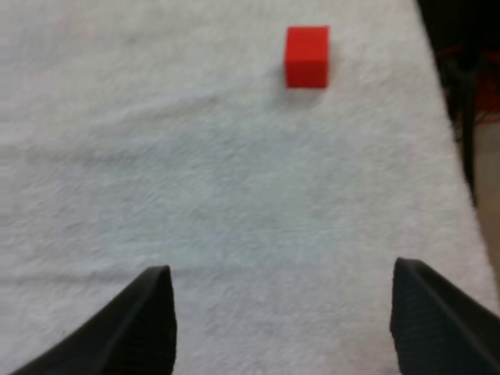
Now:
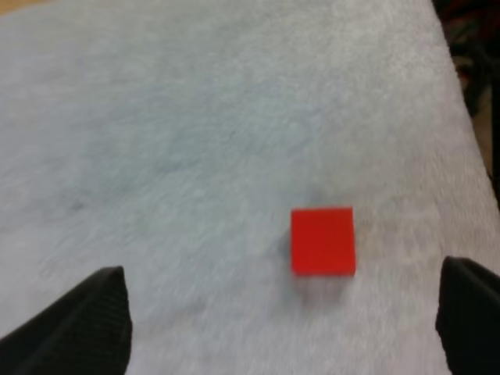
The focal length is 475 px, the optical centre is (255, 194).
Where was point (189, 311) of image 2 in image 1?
[206, 104]
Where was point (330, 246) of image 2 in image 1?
[312, 47]
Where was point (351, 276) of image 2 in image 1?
[324, 88]
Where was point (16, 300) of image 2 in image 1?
[79, 92]
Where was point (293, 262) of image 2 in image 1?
[285, 55]
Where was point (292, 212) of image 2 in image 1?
[287, 28]
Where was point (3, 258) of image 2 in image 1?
[73, 68]
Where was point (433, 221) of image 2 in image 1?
[386, 60]
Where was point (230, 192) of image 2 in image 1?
[244, 39]
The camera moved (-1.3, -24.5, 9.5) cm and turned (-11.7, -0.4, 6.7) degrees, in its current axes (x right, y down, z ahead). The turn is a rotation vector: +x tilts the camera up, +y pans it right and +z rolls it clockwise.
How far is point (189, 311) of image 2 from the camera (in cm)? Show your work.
In image 1: (206, 104)
Lens distortion: small
Corrected for the turn = (206, 104) rotated by (11.7, 0.4, -6.7) degrees = (190, 5)
Shift in y = 5 - 311 = -306 px
Pixels from centre = 5 - 194 = -189 px
Depth = (focal length * move down - pixels from centre * move ahead) / shift = (475 * (-24.5) - (-189) * 9.5) / (-306) = (-11637.5 - (-1795.5)) / (-306) = -9842 / (-306) = 32.2 cm
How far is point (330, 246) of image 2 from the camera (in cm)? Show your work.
In image 1: (312, 47)
Lens distortion: small
Corrected for the turn = (312, 47) rotated by (11.7, 0.4, -6.7) degrees = (296, -75)
Shift in y = -75 - 246 = -321 px
Pixels from centre = -75 - 194 = -269 px
Depth = (focal length * move down - pixels from centre * move ahead) / shift = (475 * (-24.5) - (-269) * 9.5) / (-321) = (-11637.5 - (-2555.5)) / (-321) = -9082 / (-321) = 28.3 cm
